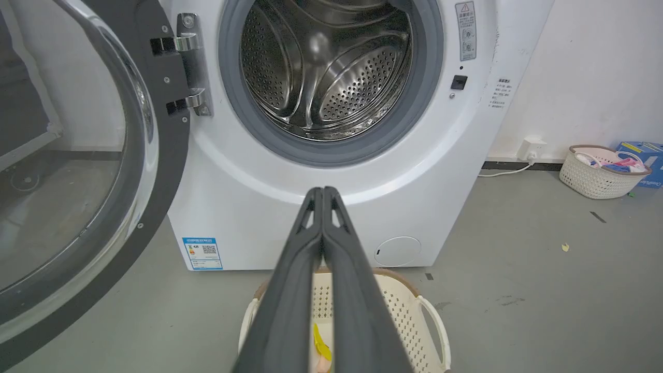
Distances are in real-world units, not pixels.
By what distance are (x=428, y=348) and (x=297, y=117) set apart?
0.669 m

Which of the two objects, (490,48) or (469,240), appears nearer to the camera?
(490,48)

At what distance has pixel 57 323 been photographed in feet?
0.848

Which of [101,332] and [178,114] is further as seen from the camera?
[101,332]

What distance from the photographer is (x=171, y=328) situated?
1.672 feet

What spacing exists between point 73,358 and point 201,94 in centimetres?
55.9

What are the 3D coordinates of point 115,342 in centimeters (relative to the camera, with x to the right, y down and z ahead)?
(-42.1, 31.8, 47.8)

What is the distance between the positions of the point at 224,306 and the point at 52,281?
37.5 cm

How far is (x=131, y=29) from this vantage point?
0.820 feet

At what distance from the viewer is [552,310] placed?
60.0 centimetres

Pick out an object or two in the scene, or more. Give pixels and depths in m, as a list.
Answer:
- machine (362, 207): 0.512 m

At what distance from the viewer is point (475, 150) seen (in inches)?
17.93

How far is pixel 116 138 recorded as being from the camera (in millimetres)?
264

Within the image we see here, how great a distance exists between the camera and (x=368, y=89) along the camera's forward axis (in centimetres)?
71.2

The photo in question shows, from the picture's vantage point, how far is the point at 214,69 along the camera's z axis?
0.367 meters

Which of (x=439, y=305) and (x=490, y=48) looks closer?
(x=490, y=48)

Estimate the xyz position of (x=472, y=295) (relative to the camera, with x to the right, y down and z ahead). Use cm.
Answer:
(36.5, 28.5, 62.5)

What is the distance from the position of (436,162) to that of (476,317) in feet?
1.310
